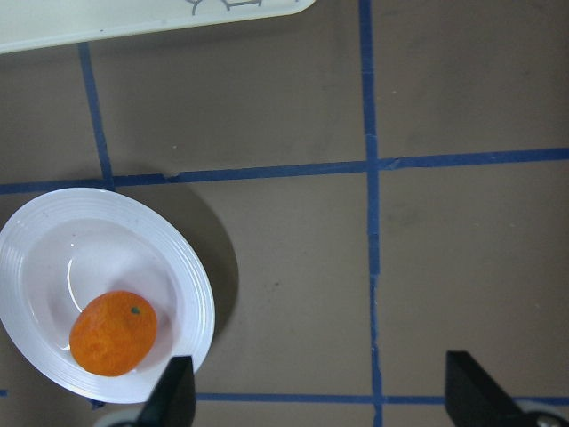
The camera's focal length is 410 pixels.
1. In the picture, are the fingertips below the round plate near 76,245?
Yes
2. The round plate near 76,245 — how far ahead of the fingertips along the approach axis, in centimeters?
~24.1 cm
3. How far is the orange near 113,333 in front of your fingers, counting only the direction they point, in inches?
~7.9 in
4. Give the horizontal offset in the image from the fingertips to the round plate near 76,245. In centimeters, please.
Left: 21.7 cm
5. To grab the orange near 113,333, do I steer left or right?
Left
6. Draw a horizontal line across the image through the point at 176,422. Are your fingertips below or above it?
Above
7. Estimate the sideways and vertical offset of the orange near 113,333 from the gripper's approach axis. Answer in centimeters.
Left: 16.7 cm, then down: 6.7 cm
